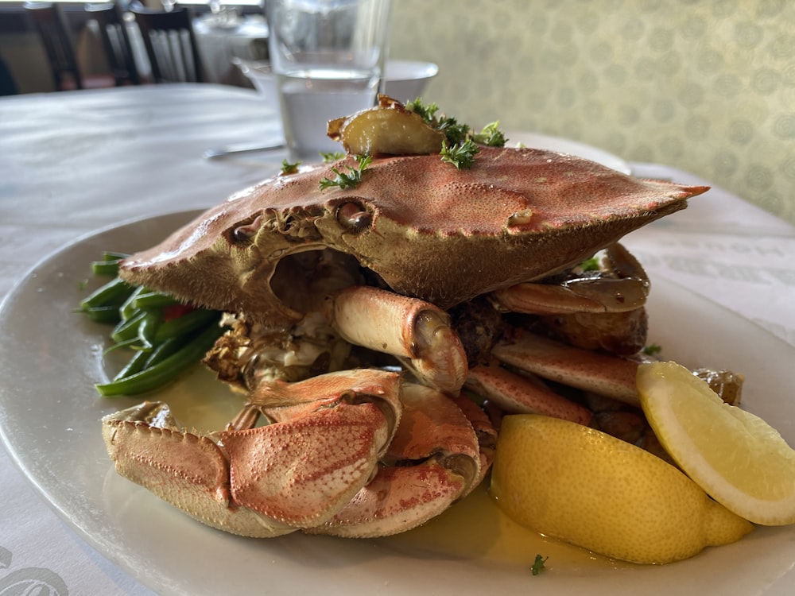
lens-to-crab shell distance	198 millimetres
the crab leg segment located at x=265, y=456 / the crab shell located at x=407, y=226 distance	66 millimetres
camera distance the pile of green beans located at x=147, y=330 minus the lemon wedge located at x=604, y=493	70 millimetres
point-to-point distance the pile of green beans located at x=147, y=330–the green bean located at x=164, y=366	20 millimetres
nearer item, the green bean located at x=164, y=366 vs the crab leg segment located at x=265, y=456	the crab leg segment
